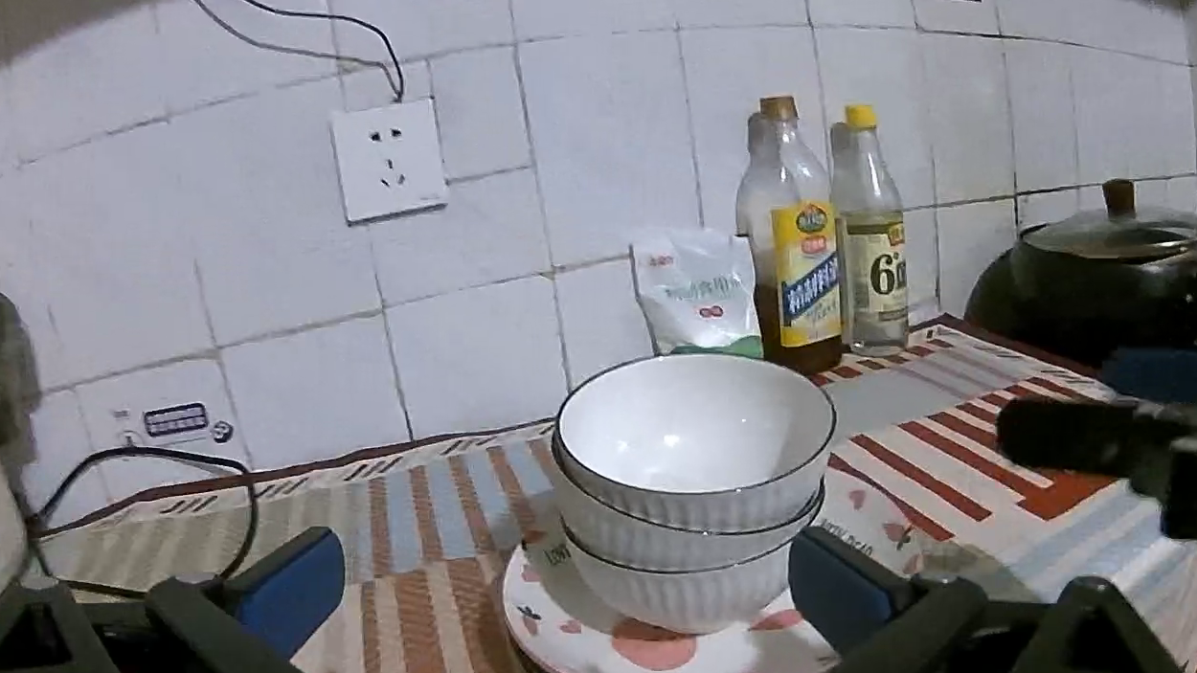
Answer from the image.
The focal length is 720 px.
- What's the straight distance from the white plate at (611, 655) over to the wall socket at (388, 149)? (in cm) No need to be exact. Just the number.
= 44
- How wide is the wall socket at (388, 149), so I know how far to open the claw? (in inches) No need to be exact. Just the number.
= 3
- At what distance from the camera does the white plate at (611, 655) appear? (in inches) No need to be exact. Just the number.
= 12
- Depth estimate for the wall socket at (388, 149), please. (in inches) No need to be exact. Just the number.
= 22
